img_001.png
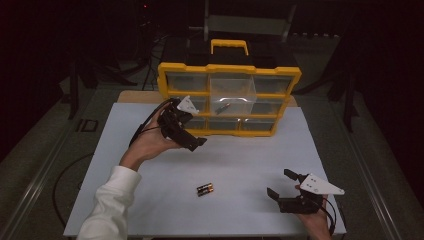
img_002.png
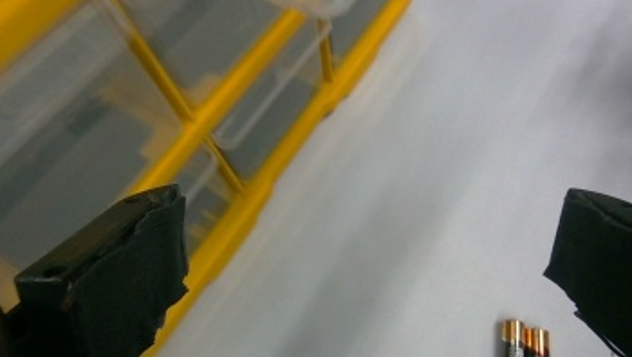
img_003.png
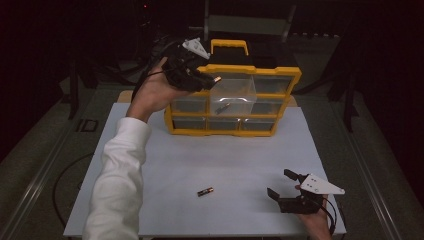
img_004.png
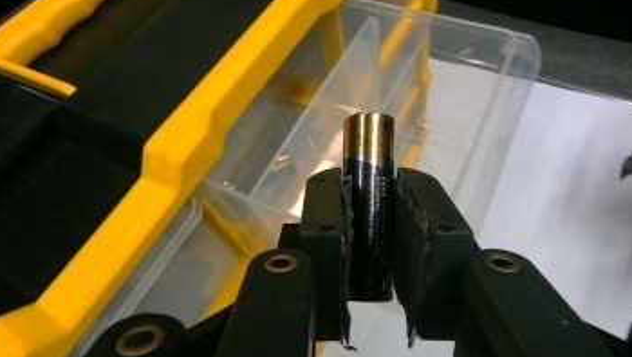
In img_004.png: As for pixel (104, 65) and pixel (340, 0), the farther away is pixel (340, 0).
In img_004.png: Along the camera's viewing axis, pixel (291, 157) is 16.6 centimetres out.
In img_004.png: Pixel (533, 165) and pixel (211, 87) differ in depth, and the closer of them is pixel (211, 87).
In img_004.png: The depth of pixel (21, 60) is 19.1 centimetres.
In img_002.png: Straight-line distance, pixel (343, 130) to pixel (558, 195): 17.7 centimetres.
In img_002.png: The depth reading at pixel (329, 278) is 28.2 centimetres.
